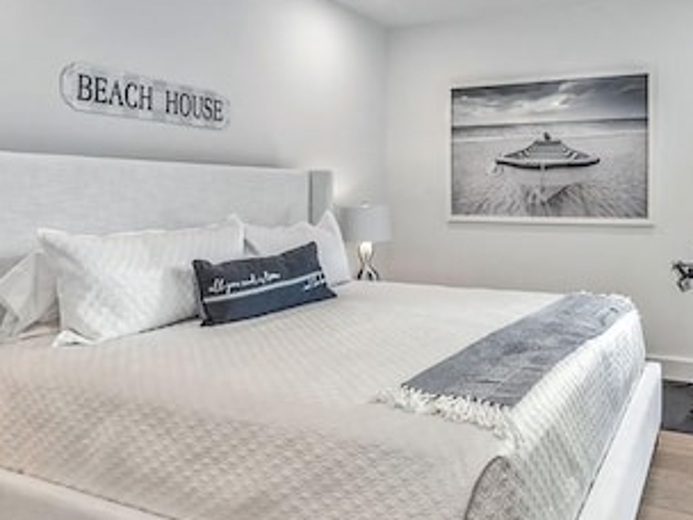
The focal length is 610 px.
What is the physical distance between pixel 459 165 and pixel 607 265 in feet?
4.34

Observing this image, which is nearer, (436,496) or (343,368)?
(436,496)

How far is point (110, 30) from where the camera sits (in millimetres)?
2938

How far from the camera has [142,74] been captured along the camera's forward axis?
3.09 m

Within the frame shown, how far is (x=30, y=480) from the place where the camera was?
82.1 inches

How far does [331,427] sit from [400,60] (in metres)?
3.80

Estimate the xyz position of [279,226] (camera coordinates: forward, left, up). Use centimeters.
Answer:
(354, 34, 20)

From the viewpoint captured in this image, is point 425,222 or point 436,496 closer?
point 436,496

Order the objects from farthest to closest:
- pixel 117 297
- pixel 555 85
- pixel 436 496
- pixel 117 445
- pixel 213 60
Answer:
pixel 555 85
pixel 213 60
pixel 117 297
pixel 117 445
pixel 436 496

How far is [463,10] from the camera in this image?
4189 millimetres

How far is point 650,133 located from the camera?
12.2ft

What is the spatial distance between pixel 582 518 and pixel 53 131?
2.50 metres

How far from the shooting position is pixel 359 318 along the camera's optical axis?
2.57 m

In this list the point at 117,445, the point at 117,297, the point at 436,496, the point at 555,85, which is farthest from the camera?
the point at 555,85

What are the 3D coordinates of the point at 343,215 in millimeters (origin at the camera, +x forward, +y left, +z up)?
(4143, -10, 309)

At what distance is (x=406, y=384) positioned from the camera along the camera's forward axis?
168cm

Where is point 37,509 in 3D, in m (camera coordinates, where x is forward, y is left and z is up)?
(2.01, 0.83, -0.68)

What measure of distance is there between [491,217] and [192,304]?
8.12 feet

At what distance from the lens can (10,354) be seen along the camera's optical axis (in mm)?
2280

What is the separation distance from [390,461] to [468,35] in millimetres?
3756

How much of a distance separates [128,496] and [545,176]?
10.8ft

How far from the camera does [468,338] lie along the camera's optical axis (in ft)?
7.18

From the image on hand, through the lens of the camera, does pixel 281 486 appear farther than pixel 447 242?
No
